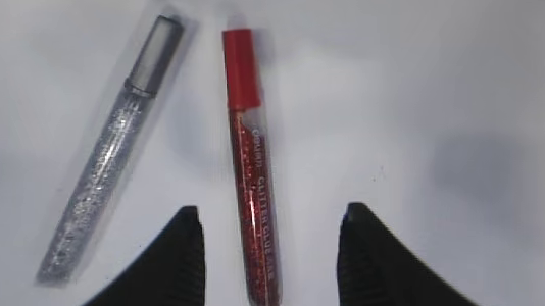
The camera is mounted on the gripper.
Suppose a caption reads 'the silver glue pen @ column 113, row 148 appears on the right side of the red glue pen @ column 252, row 184'. Is the caption in error?
Yes

From the camera's view, which side of the gripper, right or left, is the same side the silver glue pen @ column 113, row 148 is on?
Left

